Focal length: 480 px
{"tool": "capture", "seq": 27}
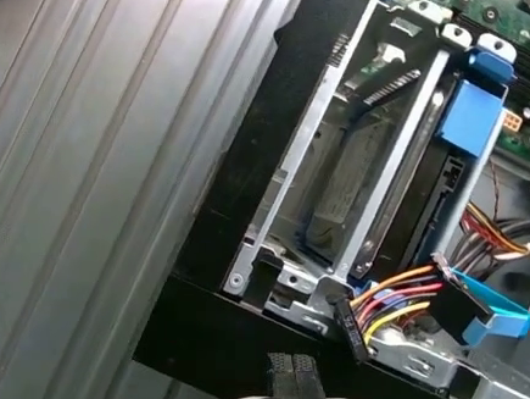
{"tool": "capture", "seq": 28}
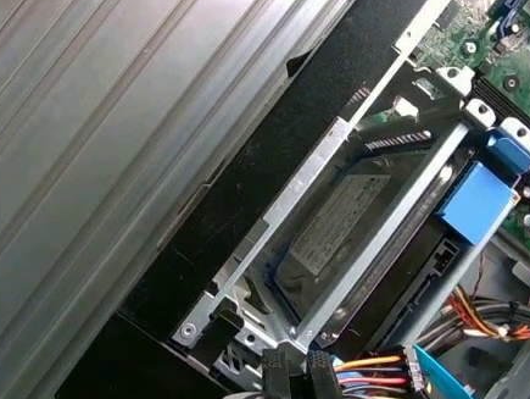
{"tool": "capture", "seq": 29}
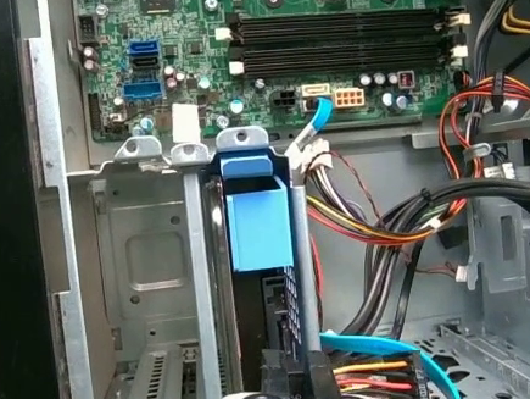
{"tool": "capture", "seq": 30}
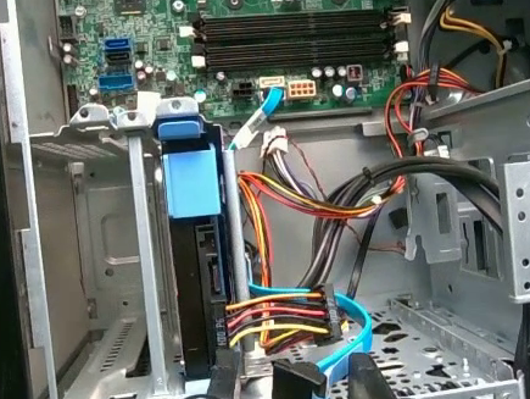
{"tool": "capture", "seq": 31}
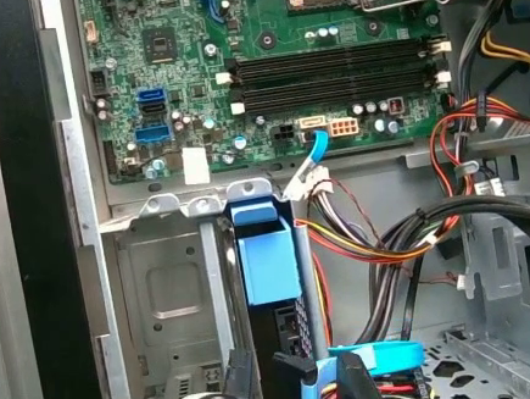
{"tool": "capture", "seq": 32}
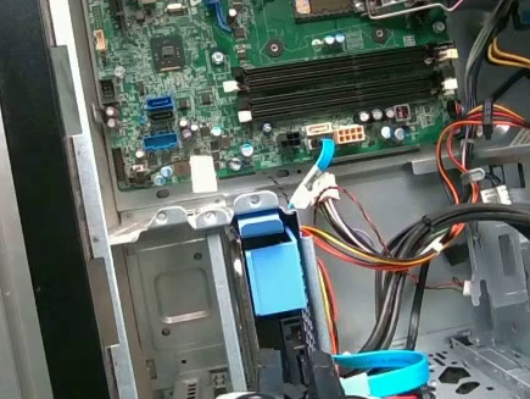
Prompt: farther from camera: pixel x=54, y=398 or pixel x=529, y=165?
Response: Pixel x=529, y=165.

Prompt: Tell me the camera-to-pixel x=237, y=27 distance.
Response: 32.9 centimeters.

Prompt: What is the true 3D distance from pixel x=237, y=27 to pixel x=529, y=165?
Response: 20.6 centimeters.

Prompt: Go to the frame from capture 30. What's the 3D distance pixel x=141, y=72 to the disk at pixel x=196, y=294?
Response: 18.2 centimeters.

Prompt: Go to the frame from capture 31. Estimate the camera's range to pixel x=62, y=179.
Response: 16.3 centimeters.

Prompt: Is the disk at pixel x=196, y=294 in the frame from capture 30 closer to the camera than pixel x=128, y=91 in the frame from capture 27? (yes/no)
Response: Yes.

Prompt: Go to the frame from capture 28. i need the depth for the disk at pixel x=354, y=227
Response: 23.8 centimeters.

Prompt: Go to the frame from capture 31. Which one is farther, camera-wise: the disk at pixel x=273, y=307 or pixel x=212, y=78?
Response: Pixel x=212, y=78.

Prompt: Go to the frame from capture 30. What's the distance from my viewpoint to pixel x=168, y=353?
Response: 20.9 centimeters.

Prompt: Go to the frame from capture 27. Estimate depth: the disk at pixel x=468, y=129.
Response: 19.9 centimeters.

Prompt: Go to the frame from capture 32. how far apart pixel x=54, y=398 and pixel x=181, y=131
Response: 19.7 centimeters.

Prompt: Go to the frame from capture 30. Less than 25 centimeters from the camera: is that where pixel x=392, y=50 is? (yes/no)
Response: No.

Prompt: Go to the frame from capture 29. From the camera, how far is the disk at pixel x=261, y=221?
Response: 16.5 centimeters.

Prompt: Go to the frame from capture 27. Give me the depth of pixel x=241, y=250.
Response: 18.3 centimeters.

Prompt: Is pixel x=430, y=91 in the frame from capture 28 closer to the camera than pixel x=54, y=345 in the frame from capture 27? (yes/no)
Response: Yes.

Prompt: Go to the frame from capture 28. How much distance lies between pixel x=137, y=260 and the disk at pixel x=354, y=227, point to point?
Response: 16.4 centimeters.

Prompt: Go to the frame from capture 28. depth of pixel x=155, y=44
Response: 32.6 centimeters.

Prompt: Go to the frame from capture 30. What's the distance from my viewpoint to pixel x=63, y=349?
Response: 26.1 centimeters.

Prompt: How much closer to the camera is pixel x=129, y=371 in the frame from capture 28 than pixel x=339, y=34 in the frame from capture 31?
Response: 17.6 centimeters.

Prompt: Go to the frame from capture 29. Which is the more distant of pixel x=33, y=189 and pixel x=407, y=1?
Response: Pixel x=407, y=1.

